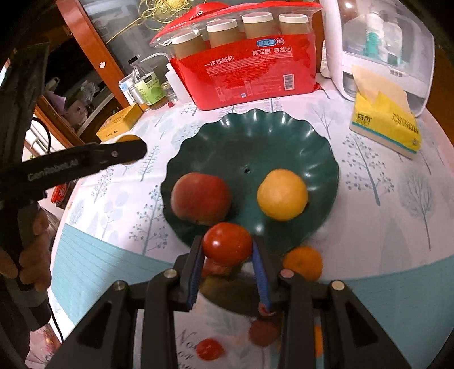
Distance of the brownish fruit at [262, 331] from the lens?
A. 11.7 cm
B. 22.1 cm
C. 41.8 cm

A

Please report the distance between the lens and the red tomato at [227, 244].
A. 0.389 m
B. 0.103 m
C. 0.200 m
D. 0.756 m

B

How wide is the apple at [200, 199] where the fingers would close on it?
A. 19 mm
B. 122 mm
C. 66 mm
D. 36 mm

C

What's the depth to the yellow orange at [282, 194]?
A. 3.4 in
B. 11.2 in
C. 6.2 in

C

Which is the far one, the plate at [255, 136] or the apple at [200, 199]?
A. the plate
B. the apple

A

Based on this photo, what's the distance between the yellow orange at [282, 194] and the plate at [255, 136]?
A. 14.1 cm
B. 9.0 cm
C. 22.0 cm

A

